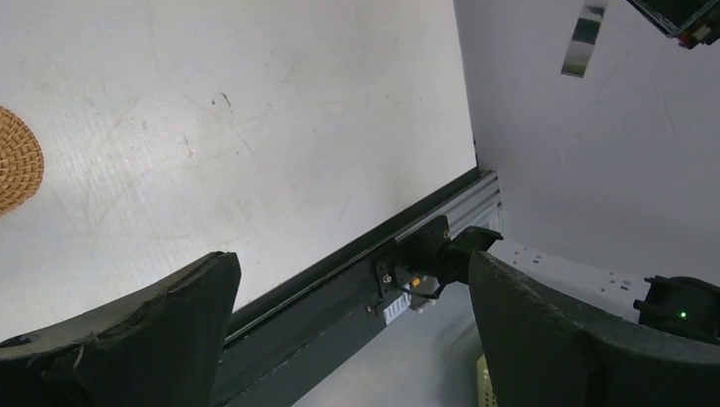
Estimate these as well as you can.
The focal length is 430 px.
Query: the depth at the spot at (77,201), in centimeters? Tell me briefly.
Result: The spot at (77,201) is at a depth of 37.9 centimeters.
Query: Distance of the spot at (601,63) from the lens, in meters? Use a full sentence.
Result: The distance from the camera to the spot at (601,63) is 0.704 meters.
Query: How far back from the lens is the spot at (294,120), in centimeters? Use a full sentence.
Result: In camera coordinates, the spot at (294,120) has a depth of 54.0 centimeters.
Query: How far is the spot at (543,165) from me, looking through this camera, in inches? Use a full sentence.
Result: Seen from the camera, the spot at (543,165) lies at a depth of 33.1 inches.
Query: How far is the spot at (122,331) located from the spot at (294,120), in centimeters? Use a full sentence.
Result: The segment joining the spot at (122,331) and the spot at (294,120) has a length of 48.0 centimeters.
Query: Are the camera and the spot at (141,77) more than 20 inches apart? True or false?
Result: False
